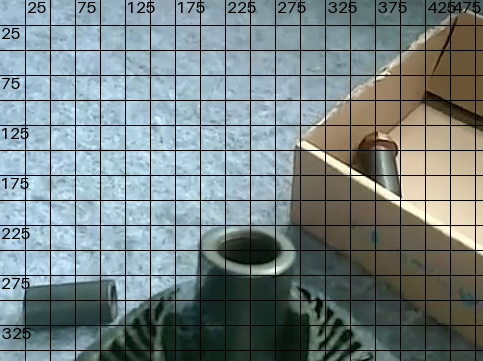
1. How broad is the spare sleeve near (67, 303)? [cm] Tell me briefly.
Somewhere near 1.8 cm.
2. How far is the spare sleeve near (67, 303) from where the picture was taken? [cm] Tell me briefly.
The spare sleeve near (67, 303) sits about 22.9 cm away.
